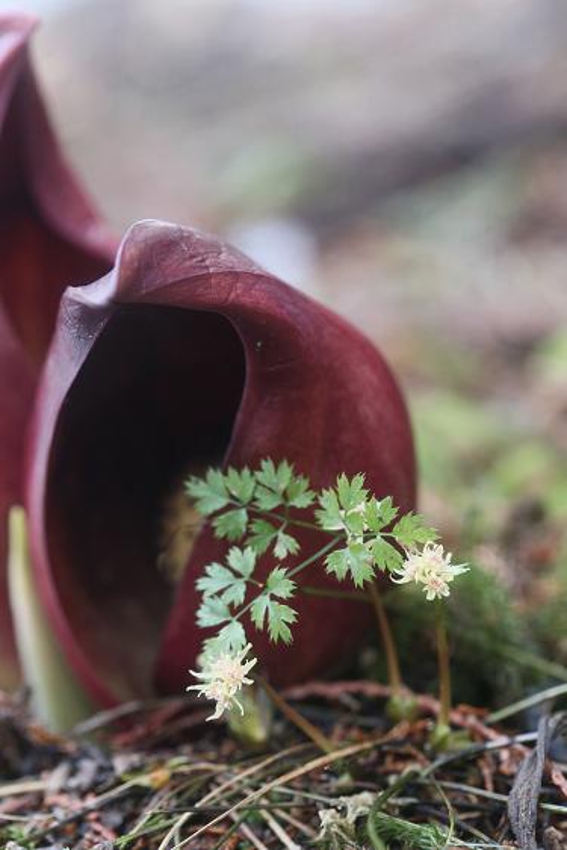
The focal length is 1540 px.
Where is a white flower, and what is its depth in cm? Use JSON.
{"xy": [224, 679], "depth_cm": 23.9}
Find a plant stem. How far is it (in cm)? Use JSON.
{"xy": [443, 666], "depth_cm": 26.5}
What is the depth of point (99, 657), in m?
0.305
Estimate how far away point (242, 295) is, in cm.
25.2
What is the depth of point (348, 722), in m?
0.294
